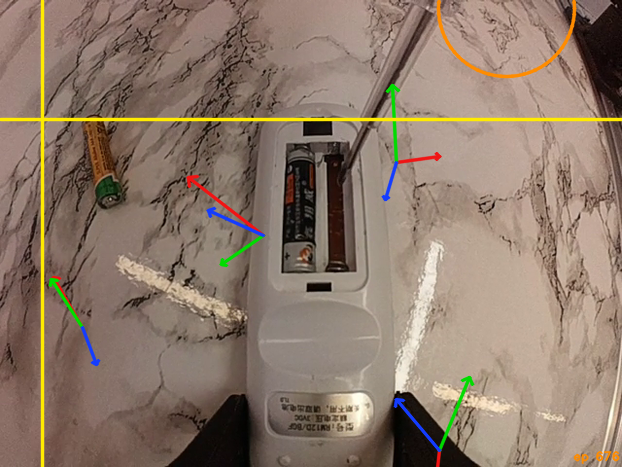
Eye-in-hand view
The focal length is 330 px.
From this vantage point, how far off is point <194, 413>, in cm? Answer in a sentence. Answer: The distance between the lens and point <194, 413> is 9 cm.
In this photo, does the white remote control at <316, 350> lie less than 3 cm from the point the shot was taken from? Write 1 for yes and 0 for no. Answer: 0
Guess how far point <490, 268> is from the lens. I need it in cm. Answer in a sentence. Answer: Along the camera's viewing axis, point <490, 268> is 13 cm out.
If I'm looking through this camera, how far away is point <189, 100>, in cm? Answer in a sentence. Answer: The estimated depth of point <189, 100> from the camera is 13 cm.
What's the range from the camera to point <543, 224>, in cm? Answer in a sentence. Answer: The camera is separated from point <543, 224> by 15 cm.
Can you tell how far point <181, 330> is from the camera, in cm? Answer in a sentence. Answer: Along the camera's viewing axis, point <181, 330> is 10 cm out.
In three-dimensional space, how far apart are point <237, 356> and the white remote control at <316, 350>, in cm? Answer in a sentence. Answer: A straight line from point <237, 356> to the white remote control at <316, 350> would be 3 cm long.
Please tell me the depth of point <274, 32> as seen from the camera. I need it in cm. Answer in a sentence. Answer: The z-distance from the camera to point <274, 32> is 15 cm.
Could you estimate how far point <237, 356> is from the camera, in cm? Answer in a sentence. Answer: Looking through the camera, point <237, 356> is about 10 cm away.
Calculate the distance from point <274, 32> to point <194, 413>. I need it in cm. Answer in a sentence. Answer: The estimated distance from point <194, 413> to point <274, 32> is 18 cm.
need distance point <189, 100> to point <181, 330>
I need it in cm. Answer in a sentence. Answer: Measured in 3D, the distance from point <189, 100> to point <181, 330> is 10 cm.
